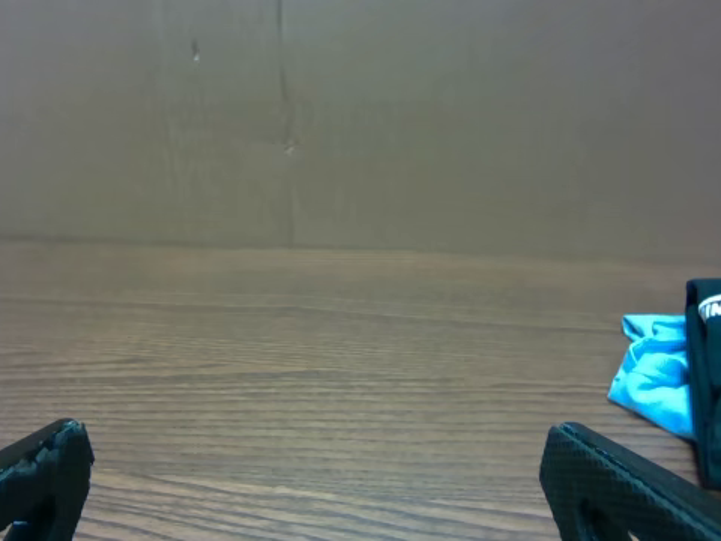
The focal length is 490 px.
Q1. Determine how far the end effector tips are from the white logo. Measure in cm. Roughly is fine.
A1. 39 centimetres

